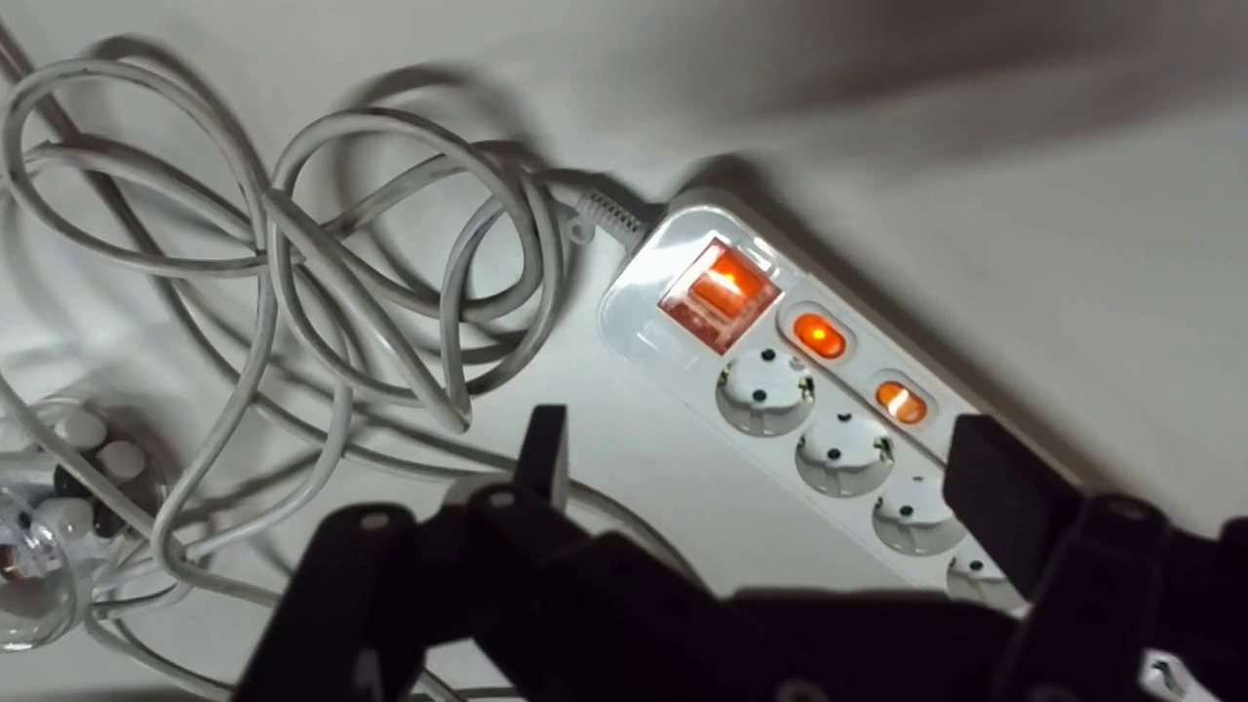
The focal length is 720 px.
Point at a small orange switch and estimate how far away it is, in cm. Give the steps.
Location: (816, 332)
Opposite edges: (799, 316), (839, 356)
Size in pixels = √((839 - 799)² + (356 - 316)²) = 57 px
Actual size ≈ 2.2 cm
Distance from the camera = focal length × actual size / size in pixels = 720 × 2.2 / 57 = 27.8 cm
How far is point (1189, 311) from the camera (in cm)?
28.1
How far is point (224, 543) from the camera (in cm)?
35.3
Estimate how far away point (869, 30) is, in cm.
25.8
